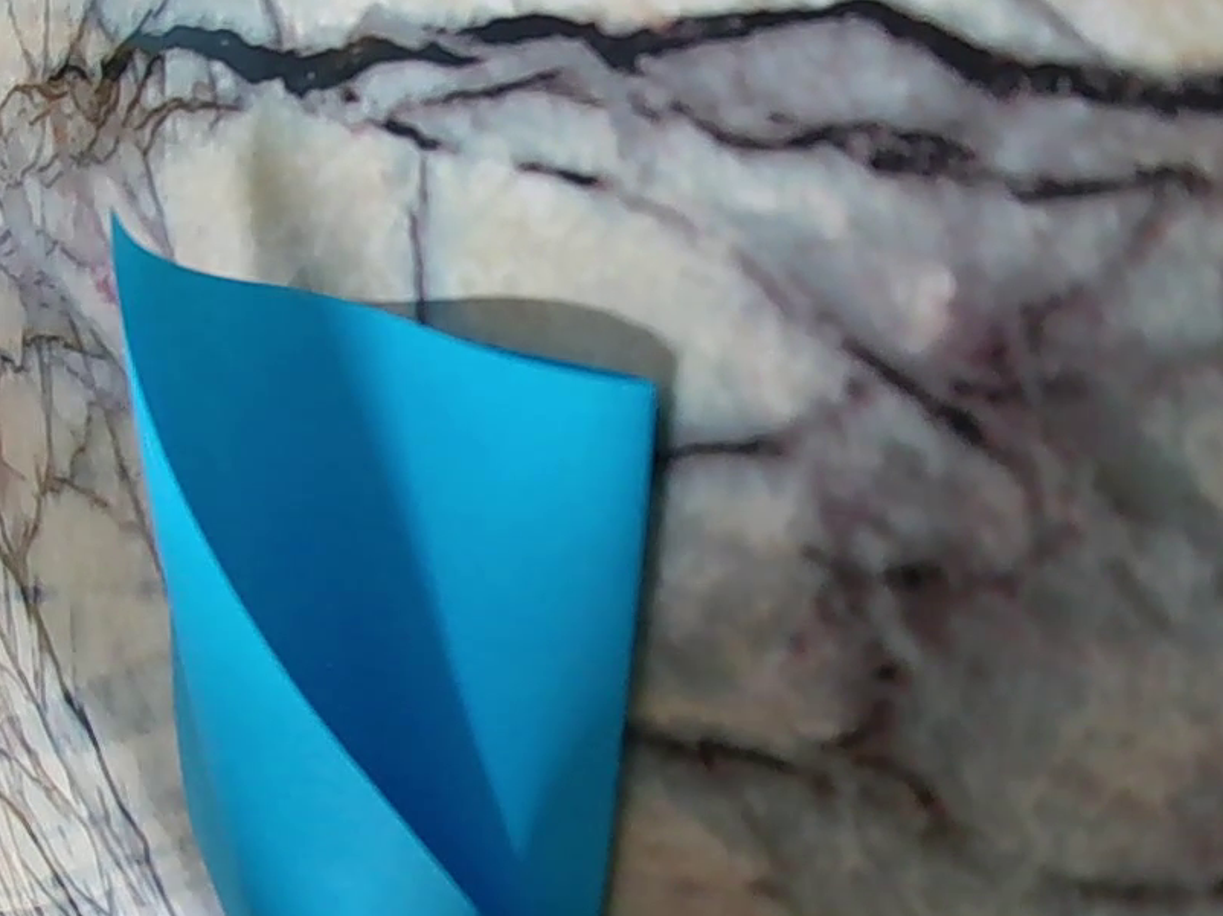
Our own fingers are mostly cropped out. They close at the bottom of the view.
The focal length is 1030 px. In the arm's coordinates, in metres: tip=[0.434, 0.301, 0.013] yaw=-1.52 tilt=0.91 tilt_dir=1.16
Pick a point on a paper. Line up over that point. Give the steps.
Paper: pixel (403, 517)
Spot straight below the gripper: (526, 896)
Error right in the image ≈ -0.014 m
Error up in the image ≈ 0.037 m
Image right, in the arm's axes = (cos(yaw), sin(yaw)) = (cos(-1.52), sin(-1.52)) = (0.051, -0.999)
Image up, in the arm's axes = (-sin(yaw), cos(yaw)) = (0.999, 0.051)
Move = error right × image right + error up × image up = -0.014 × (0.051, -0.999) + 0.037 × (0.999, 0.051) = (0.036, 0.016) m
Target = tip + move = (0.434, 0.301) + (0.036, 0.016) = (0.470, 0.317) m
Length of the move = √(0.036² + 0.016²) = 0.039 m
Lined up before moving (within 0.02 m)? 0.039 ≥ 0.02, so no
